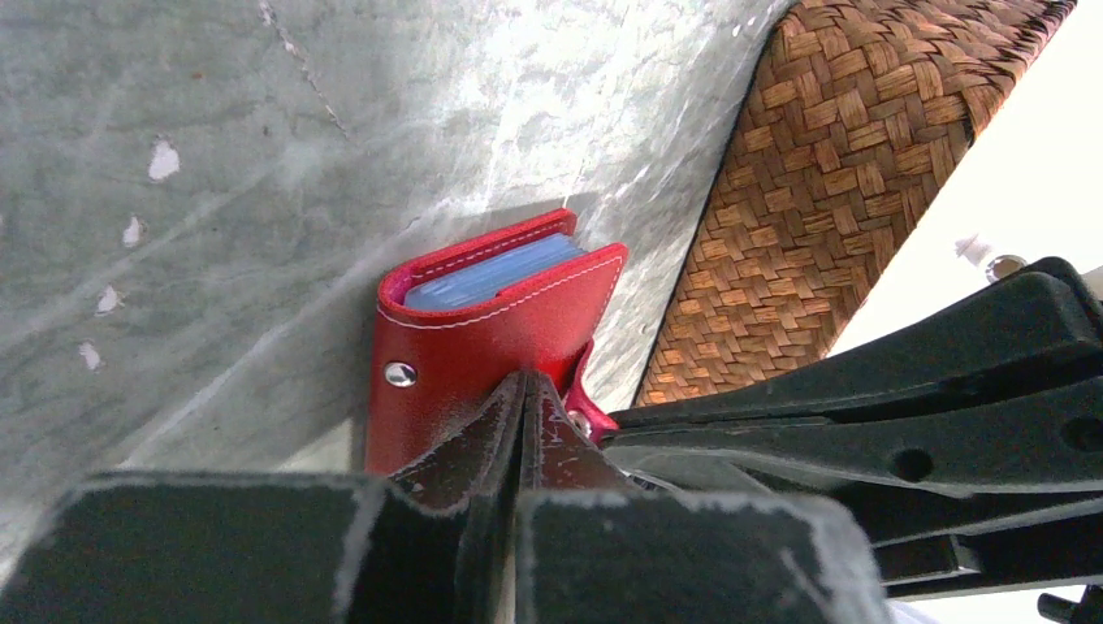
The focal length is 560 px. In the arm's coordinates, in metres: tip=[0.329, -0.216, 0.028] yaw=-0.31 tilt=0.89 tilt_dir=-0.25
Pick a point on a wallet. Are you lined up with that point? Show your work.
Wallet: at (446, 351)
Where the gripper would land if it went straight down: (471, 342)
Offset right in the image ≈ -0.021 m
Offset up in the image ≈ 0.033 m
Image right, in the arm's axes = (cos(yaw), sin(yaw)) = (cos(-0.31), sin(-0.31)) = (0.952, -0.305)
Image up, in the arm's axes = (-sin(yaw), cos(yaw)) = (0.305, 0.952)
Move = offset right · image right + offset up · image up = -0.021 · (0.952, -0.305) + 0.033 · (0.305, 0.952) = (-0.010, 0.038) m
Target = tip + move = (0.329, -0.216) + (-0.010, 0.038) = (0.319, -0.178) m
Distance to move = √((-0.010)² + 0.038²) = 0.039 m
Lined up (within 0.02 m)? 0.039 ≥ 0.02, so no
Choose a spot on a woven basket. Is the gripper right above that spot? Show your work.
Woven basket: at (886, 77)
Where the gripper would land if it went straight down: (471, 342)
Offset right in the image ≈ 0.152 m
Offset up in the image ≈ 0.038 m
Image right, in the arm's axes = (cos(yaw), sin(yaw)) = (cos(-0.31), sin(-0.31)) = (0.952, -0.305)
Image up, in the arm's axes = (-sin(yaw), cos(yaw)) = (0.305, 0.952)
Move = offset right · image right + offset up · image up = 0.152 · (0.952, -0.305) + 0.038 · (0.305, 0.952) = (0.156, -0.010) m
Target = tip + move = (0.329, -0.216) + (0.156, -0.010) = (0.485, -0.226) m
Distance to move = √(0.156² + (-0.010)²) = 0.156 m
Lined up (within 0.02 m)? 0.156 ≥ 0.02, so no
